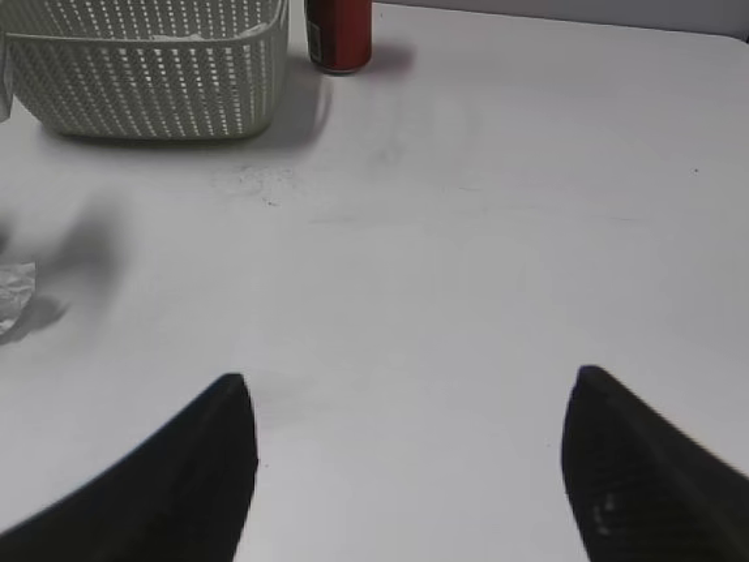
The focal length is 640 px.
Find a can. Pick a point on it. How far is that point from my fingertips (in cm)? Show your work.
Where the fingertips would meet: at (414, 423), depth ~ 12.1 cm
Can: at (338, 34), depth ~ 52.2 cm
Ahead = object depth - fingertip depth = 52.2 - 12.1 = 40.1 cm
Right of the fingertips ~ -6.5 cm
Down from the fingertips ~ -23.2 cm
Total distance = sqrt(ahead**2 + right**2 + down**2) = sqrt(40.1**2 + (-6.5)**2 + (-23.2)**2) = 46.8 cm
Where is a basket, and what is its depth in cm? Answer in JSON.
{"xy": [145, 77], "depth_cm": 42.2}
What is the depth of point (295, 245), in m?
0.425
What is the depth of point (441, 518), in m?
0.311
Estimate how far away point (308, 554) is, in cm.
29.8
